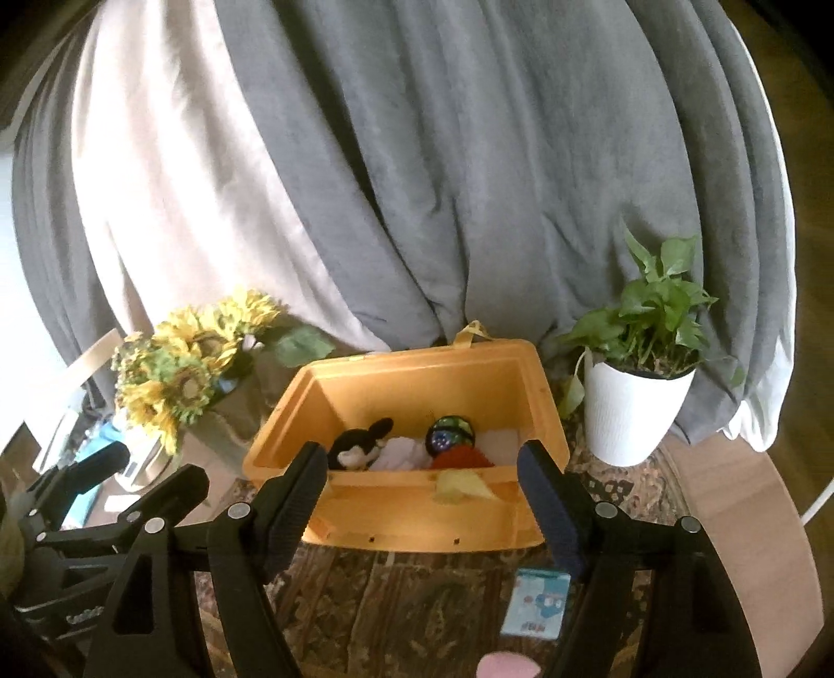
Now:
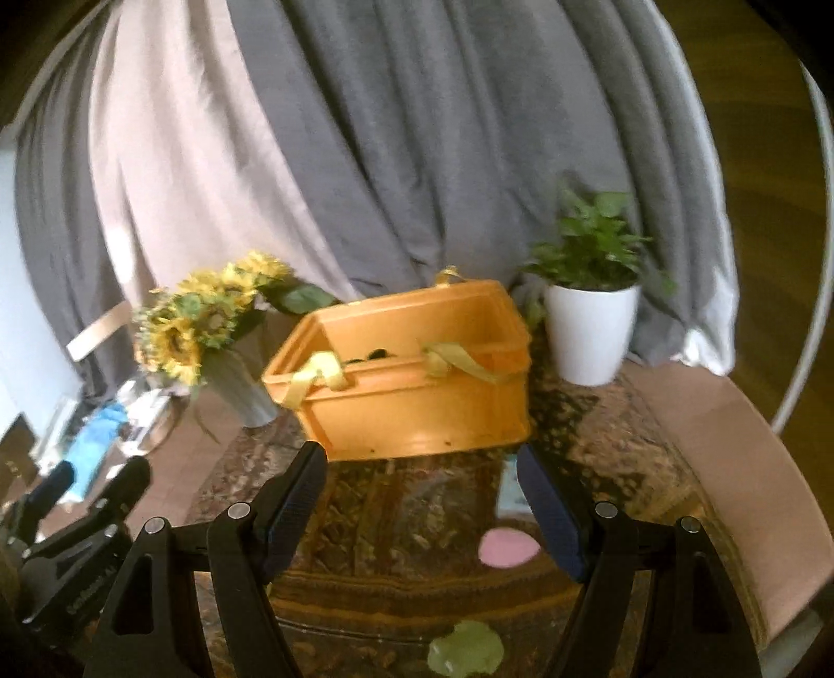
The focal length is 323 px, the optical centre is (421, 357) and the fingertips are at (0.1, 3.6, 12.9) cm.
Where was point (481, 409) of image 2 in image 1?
[496, 507]
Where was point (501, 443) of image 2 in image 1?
[516, 547]
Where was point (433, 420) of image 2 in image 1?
[441, 514]
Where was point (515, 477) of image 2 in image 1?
[527, 598]
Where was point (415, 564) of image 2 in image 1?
[409, 670]
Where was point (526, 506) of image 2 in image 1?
[533, 632]
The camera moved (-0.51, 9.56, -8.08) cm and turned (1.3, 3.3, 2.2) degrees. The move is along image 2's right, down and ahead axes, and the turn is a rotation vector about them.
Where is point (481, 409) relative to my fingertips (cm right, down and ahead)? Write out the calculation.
Same point in image 1: (496, 507)
Lens distortion: too large to triangulate
Depth: about 35.4 cm
Right of the camera = (x - centre x) * depth / focal length = (481 - 421) * 35.4 / 323 = 6.6 cm
Down from the camera = (y - centre y) * depth / focal length = (409 - 357) * 35.4 / 323 = 5.7 cm
From the fingertips = (right, down, depth) - fingertips = (6.6, 5.7, 35.4) - (0.1, 3.6, 12.9) = (6.5, 2.1, 22.5) cm
Between the fingers? no
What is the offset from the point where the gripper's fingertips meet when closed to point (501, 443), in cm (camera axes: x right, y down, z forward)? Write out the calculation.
Same point in image 1: (516, 547)
Lens distortion: too large to triangulate
Depth: about 36.3 cm
Right of the camera: about 9.4 cm
Down from the camera: about 10.1 cm
From the fingertips = (right, down, depth) - fingertips = (9.4, 10.1, 36.3) - (0.1, 3.6, 12.9) = (9.3, 6.5, 23.4) cm
Between the fingers? no
